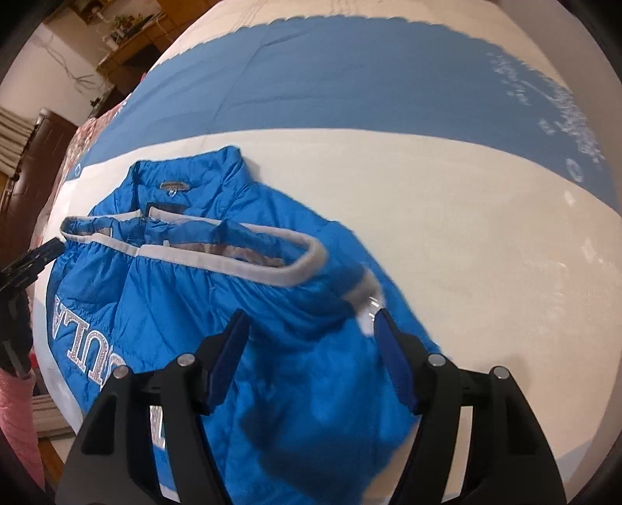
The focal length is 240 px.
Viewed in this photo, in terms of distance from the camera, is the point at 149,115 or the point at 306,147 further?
the point at 149,115

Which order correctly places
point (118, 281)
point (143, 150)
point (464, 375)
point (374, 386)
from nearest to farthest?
point (464, 375), point (374, 386), point (118, 281), point (143, 150)

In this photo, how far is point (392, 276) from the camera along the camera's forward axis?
0.577 ft

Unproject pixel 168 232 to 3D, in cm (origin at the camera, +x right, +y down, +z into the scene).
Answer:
(-12.0, -2.3, 17.9)

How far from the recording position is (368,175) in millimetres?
196

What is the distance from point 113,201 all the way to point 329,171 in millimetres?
260

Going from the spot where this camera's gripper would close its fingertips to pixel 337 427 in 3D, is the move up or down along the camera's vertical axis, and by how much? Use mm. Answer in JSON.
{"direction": "down", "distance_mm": 71}

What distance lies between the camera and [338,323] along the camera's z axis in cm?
15.0

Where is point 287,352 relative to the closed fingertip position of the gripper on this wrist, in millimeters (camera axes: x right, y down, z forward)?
(-15, 24, 18)

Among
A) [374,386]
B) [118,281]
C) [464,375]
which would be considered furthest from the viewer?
[118,281]

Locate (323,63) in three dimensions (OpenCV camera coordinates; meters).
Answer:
(0.018, -0.253, 0.234)

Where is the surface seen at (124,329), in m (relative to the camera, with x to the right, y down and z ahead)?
(-0.165, 0.063, 0.161)

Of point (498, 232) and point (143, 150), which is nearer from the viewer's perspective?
point (498, 232)

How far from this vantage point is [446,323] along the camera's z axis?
0.530ft

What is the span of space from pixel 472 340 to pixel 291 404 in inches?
5.81

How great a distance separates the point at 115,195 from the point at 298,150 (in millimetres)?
233

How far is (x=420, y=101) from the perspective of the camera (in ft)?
0.658

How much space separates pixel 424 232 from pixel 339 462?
0.185 meters

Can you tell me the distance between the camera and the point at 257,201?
0.188 metres

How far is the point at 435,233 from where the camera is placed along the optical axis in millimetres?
177

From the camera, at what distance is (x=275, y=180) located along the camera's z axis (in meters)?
0.209

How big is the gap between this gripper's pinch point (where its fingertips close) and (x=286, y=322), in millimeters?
21

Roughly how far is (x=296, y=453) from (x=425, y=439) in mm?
119

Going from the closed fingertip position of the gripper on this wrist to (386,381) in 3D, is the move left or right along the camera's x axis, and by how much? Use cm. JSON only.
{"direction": "right", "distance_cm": 4.9}

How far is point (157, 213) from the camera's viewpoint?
0.660ft

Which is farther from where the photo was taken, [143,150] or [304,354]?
[143,150]

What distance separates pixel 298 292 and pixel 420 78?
283 mm
